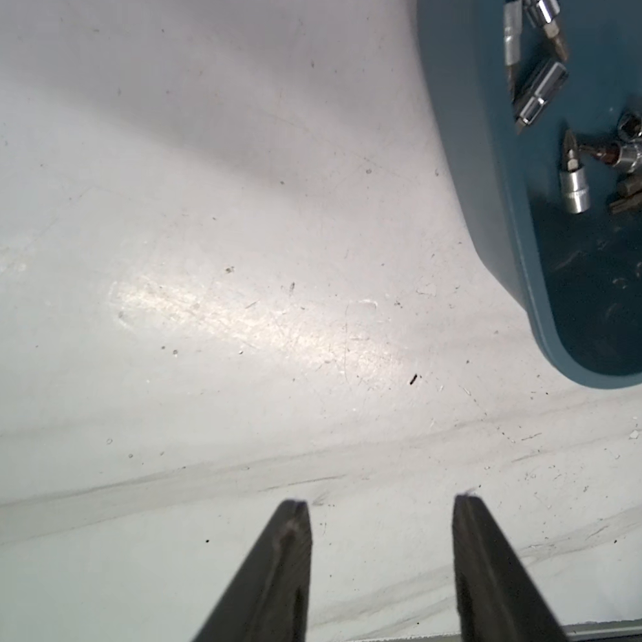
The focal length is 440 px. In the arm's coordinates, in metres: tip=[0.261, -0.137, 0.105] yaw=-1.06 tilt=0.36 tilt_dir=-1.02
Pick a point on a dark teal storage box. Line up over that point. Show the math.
Dark teal storage box: pixel (630, 289)
Going straight down, the gripper lands at: (275, 302)
Error right in the picture: about 0.144 m
Error up in the picture: about -0.004 m
Picture right, in the arm's axes = (cos(yaw), sin(yaw)) = (cos(-1.06), sin(-1.06)) = (0.489, -0.872)
Picture up, in the arm's axes = (-sin(yaw), cos(yaw)) = (0.872, 0.489)
Move = error right * picture right + error up * picture up = 0.144 * (0.489, -0.872) + (-0.004) * (0.872, 0.489) = (0.067, -0.128) m
Goal = tip + move = (0.261, -0.137) + (0.067, -0.128) = (0.328, -0.265) m
Distance to move = sqrt(0.067^2 + (-0.128)^2) = 0.144 m
Lined up to begin with (within 0.02 m)? 0.144 >= 0.02, so no
